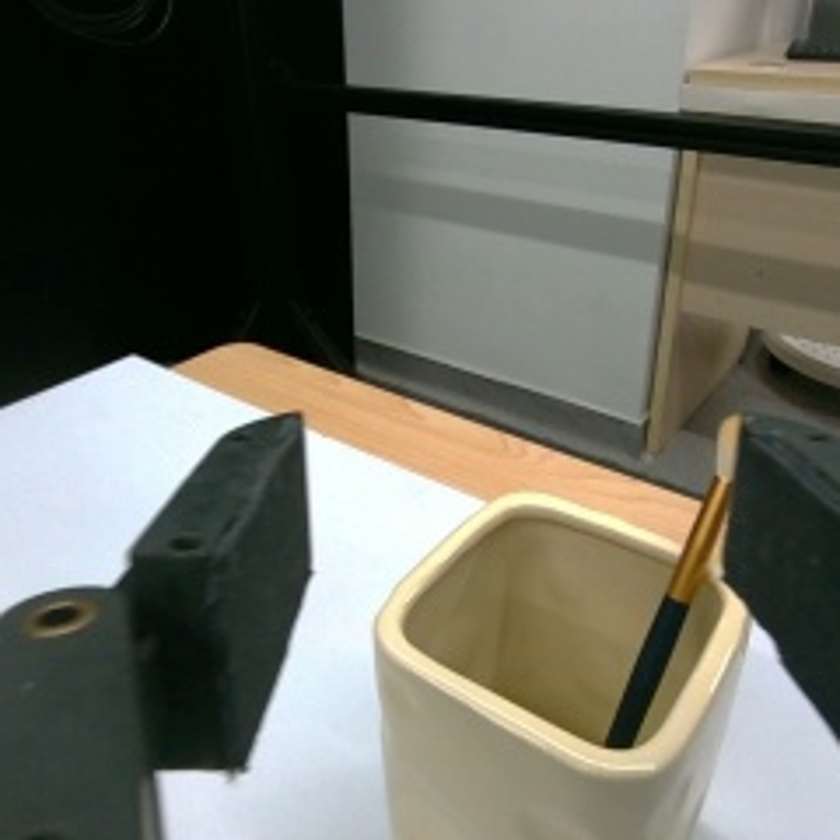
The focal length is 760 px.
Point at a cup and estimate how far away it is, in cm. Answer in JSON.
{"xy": [554, 736], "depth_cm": 16.1}
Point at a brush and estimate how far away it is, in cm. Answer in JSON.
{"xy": [673, 614], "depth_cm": 19.7}
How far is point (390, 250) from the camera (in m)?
1.77
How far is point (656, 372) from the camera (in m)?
1.49
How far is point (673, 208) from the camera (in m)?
1.34
